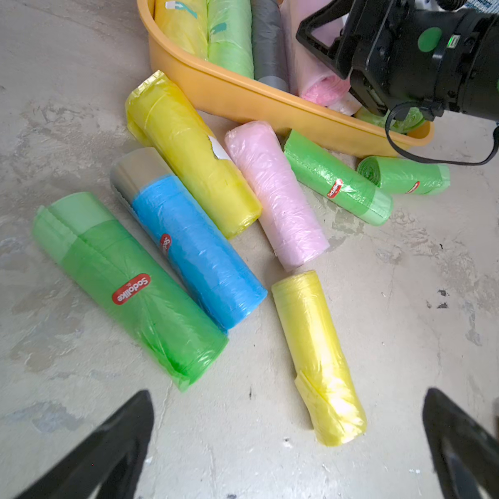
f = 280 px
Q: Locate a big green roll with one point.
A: <128, 285>
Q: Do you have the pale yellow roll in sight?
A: yes
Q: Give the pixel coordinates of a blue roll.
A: <197, 254>
